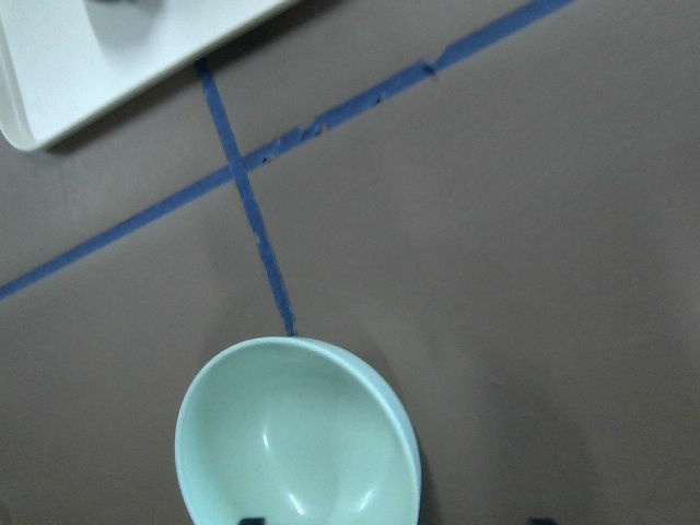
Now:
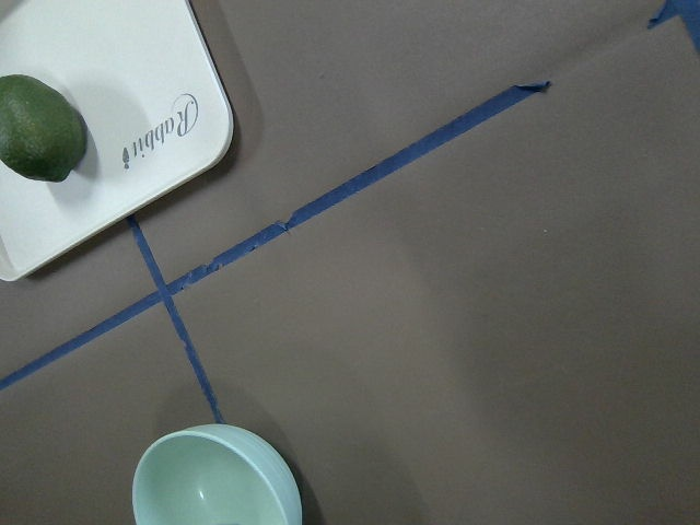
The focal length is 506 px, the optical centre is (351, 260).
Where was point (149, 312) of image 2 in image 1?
[212, 195]
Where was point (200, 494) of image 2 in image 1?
[264, 439]
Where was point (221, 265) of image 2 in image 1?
[325, 127]
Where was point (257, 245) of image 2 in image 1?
[383, 97]
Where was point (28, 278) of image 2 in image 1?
[51, 151]
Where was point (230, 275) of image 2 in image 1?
[336, 141]
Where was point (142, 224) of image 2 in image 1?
[216, 73]
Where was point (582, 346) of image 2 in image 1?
out of view
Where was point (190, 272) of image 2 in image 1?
[279, 139]
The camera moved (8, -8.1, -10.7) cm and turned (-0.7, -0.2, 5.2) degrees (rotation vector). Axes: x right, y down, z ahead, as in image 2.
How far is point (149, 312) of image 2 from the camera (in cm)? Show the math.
Match in image 1: (212, 195)
Lens distortion: small
Without the rotation = (212, 195) rotated by (0.7, 0.2, -5.2) degrees = (208, 202)
Disparity in y = 202 − 312 = -110 px
Pixels from centre = 202 − 260 = -58 px
Depth = (focal length × move down − pixels from centre × move ahead) / disparity = (506 × (-8.1) − (-58) × (-10.7)) / (-110) = (-4098.6 − 620.6) / (-110) = -4719.2 / (-110) = 42.9 cm
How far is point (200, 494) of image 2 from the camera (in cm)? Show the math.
Match in image 1: (264, 439)
Lens distortion: small
Without the rotation = (264, 439) rotated by (0.7, 0.2, -5.2) degrees = (282, 439)
Disparity in x = 282 − 200 = 82 px
Pixels from centre = 282 − 351 = -69 px
Depth = (focal length × move right − pixels from centre × move ahead) / disparity = (506 × 8 − (-69) × (-10.7)) / 82 = (4048 − 738.3) / 82 = 3309.7 / 82 = 40.4 cm
